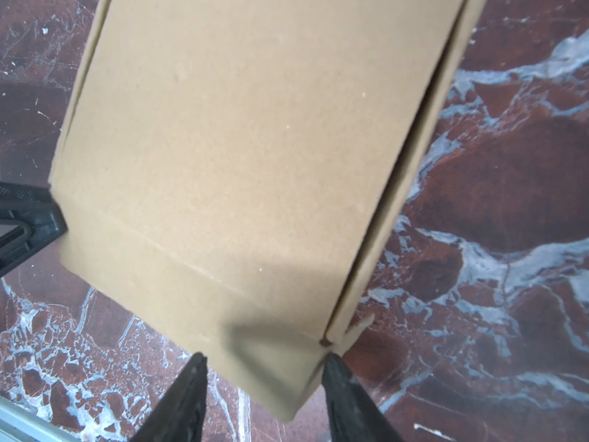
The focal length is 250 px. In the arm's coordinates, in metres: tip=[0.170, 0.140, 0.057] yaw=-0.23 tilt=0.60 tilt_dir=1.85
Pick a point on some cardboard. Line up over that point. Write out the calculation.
Cardboard: at (247, 115)
Spot straight below the gripper: (262, 360)
Offset right in the picture: about -0.004 m
Offset up in the picture: about 0.088 m
Picture right, in the arm's axes = (cos(yaw), sin(yaw)) = (cos(-0.23), sin(-0.23)) = (0.974, -0.228)
Picture up, in the arm's axes = (-sin(yaw), cos(yaw)) = (0.228, 0.974)
Move = offset right * picture right + offset up * picture up = -0.004 * (0.974, -0.228) + 0.088 * (0.228, 0.974) = (0.016, 0.087) m
New position = tip + move = (0.170, 0.140) + (0.016, 0.087) = (0.186, 0.227) m
Distance to move = sqrt(0.016^2 + 0.087^2) = 0.088 m
Lined up before the move (within 0.02 m)? 0.088 >= 0.02, so no
